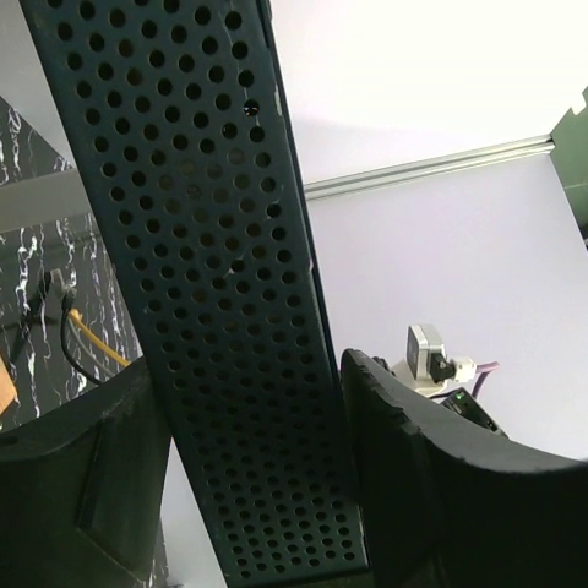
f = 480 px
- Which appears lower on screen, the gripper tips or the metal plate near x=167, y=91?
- In the 2D image, the gripper tips appear lower than the metal plate near x=167, y=91.
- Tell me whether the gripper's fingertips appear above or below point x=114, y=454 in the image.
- In the image, the gripper's fingertips are above point x=114, y=454.
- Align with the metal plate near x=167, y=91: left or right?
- Pretty sure it's left.
